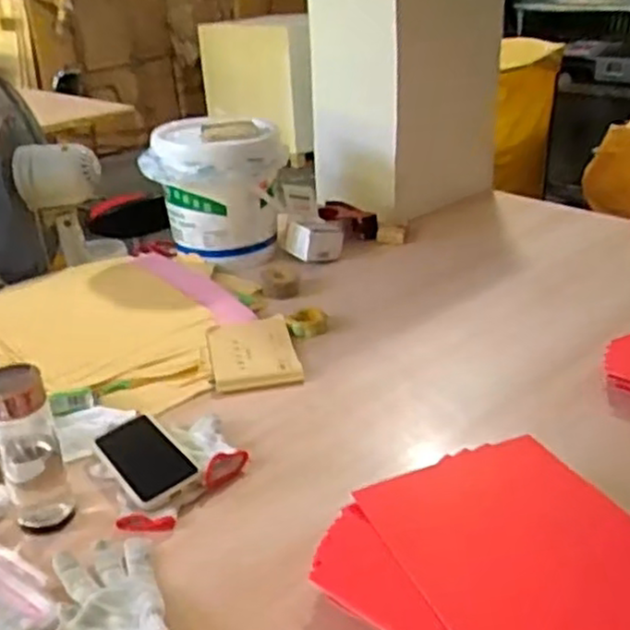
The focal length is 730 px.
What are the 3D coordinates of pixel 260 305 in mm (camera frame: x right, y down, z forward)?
(-96, -17, 1275)

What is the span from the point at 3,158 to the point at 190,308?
0.567 metres

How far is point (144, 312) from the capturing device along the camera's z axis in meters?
1.240

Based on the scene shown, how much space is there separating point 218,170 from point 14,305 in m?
0.431

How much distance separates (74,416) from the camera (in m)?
0.976

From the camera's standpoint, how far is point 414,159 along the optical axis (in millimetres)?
1880

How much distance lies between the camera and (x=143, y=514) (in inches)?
31.61

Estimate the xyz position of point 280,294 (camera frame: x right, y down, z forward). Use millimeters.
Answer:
(-64, -38, 1349)

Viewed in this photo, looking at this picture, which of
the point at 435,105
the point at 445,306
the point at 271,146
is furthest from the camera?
the point at 435,105

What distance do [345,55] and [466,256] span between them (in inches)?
20.77

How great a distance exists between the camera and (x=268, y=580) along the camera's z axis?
2.411ft

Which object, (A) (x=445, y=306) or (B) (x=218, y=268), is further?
(B) (x=218, y=268)

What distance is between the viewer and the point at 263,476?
2.870 feet

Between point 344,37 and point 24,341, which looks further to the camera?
point 344,37

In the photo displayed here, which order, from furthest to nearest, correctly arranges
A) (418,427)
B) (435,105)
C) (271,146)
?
1. (435,105)
2. (271,146)
3. (418,427)

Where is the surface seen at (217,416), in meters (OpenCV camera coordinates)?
(-0.130, 0.135, 0.970)

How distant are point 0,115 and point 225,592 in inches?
43.85

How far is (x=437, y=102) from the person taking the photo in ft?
5.965

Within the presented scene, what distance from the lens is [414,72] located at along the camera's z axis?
1.798 metres

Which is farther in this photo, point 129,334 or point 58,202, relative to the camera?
point 58,202

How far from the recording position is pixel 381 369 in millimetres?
1124

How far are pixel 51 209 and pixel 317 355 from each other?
716 millimetres

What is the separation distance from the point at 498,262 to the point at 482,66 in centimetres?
65.3
